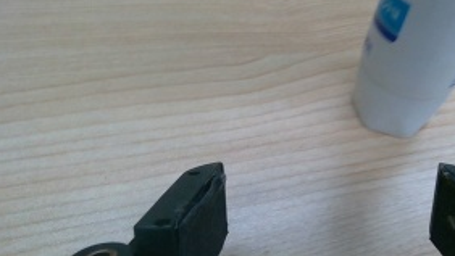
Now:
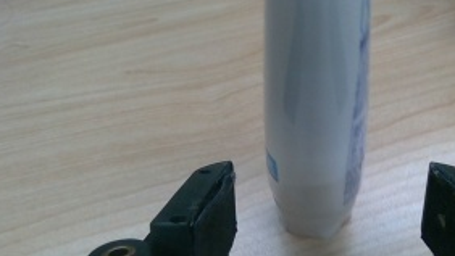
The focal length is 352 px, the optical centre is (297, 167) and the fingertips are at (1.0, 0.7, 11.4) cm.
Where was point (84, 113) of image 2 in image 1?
out of view
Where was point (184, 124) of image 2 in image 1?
[246, 14]
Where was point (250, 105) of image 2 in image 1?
[317, 7]
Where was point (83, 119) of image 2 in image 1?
out of view
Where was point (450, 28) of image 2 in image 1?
out of view
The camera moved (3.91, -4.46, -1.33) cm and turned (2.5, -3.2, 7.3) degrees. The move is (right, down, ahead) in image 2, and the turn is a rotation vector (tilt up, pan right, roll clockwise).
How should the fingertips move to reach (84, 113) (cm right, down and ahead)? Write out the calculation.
Same point in image 1: out of view, so can't triangulate
Depth by eye ≈ 21.0 cm
Right of the camera = (x - centre x) × depth / focal length = (84 - 297) × 21.0 / 352 = -12.7 cm
Down from the camera = (y - centre y) × depth / focal length = (113 - 167) × 21.0 / 352 = -3.2 cm
Offset = (right, down, depth) - fingertips = (-12.7, -3.2, 21.0) - (1.0, 0.7, 11.4) = (-13.7, -3.9, 9.6) cm
Between the fingers? no
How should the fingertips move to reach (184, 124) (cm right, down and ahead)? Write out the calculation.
Same point in image 1: (246, 14)
Lens distortion: small
Corrected for the turn = (246, 14) rotated by (-2.5, 3.2, -7.3) degrees = (249, 39)
Shift in y = 39 - 124 = -85 px
Pixels from centre = 39 - 167 = -128 px
Depth = (focal length × move down - pixels from centre × move ahead) / shift = (352 × (-4.46) - (-128) × (-1.33)) / (-85) = (-1569.92 - 170.24) / (-85) = -1740.16 / (-85) = 20.5 cm
Right of the camera = (x - centre x) × depth / focal length = (184 - 297) × 20.5 / 352 = -6.6 cm
Down from the camera = (y - centre y) × depth / focal length = (124 - 167) × 20.5 / 352 = -2.5 cm
Offset = (right, down, depth) - fingertips = (-6.6, -2.5, 20.5) - (1.0, 0.7, 11.4) = (-7.6, -3.2, 9.1) cm
Between the fingers? no
